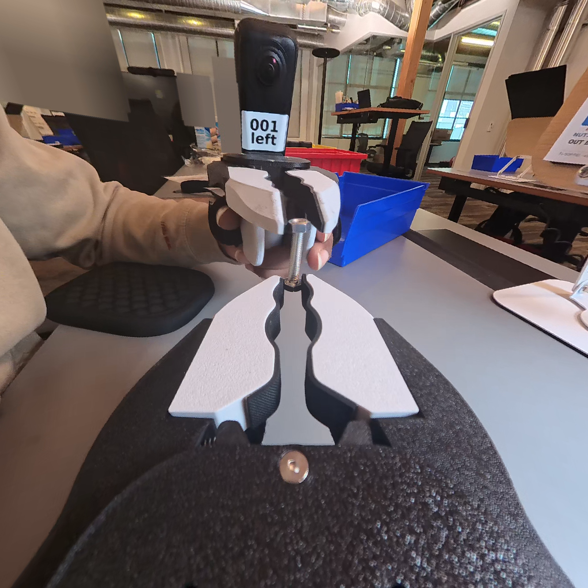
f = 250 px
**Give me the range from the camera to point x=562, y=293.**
34.8 cm

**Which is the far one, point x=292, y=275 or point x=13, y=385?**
point x=13, y=385

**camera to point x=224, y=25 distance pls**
494.0 cm

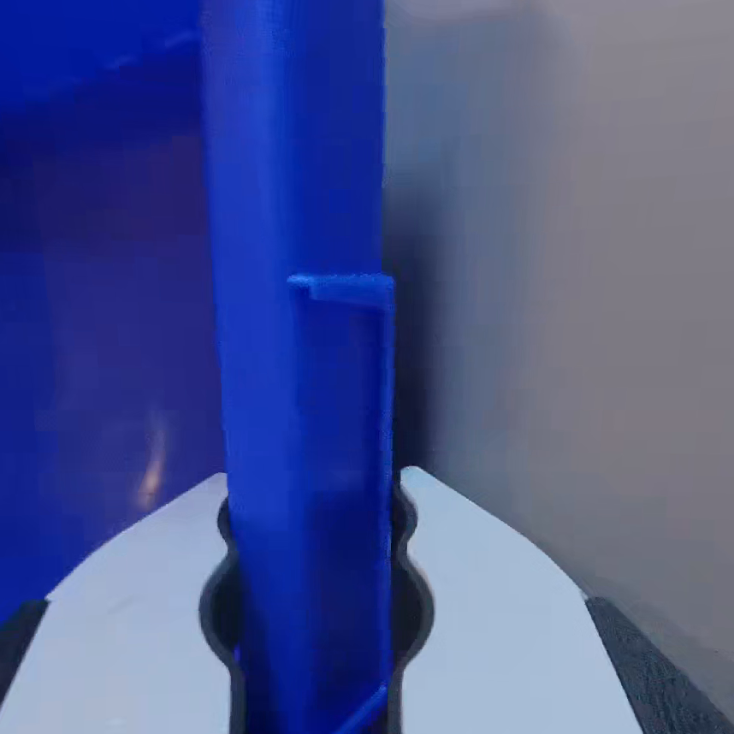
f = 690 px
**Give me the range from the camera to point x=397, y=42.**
14.6 cm

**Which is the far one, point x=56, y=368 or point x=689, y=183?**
point x=56, y=368

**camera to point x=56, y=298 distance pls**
21.3 cm

